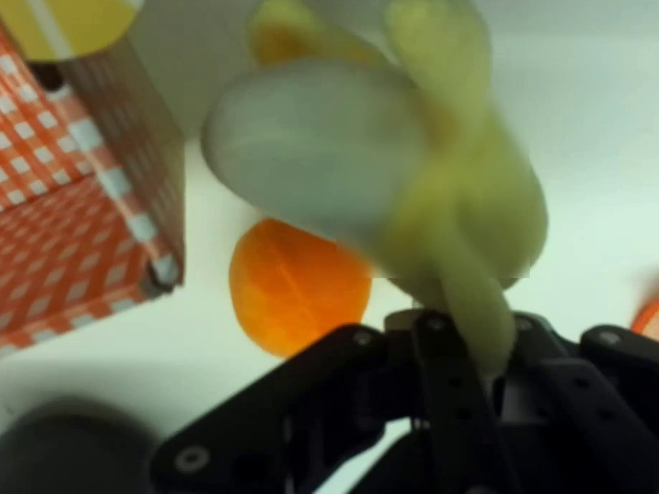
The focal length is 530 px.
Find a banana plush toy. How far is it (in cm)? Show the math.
Position in the image: (358, 141)
Edge pixels: (340, 243), (489, 37)
Size in pixels = sqrt((489 - 340)^2 + (243 - 37)^2) = 254 px
Real size: about 6.1 cm
Depth = focal length * real size / size in pixels = 530 * 6.1 / 254 = 12.7 cm
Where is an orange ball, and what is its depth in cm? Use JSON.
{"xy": [297, 277], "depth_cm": 18.2}
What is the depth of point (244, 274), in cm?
18.8
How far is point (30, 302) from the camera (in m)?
0.128
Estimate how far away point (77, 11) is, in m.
0.085
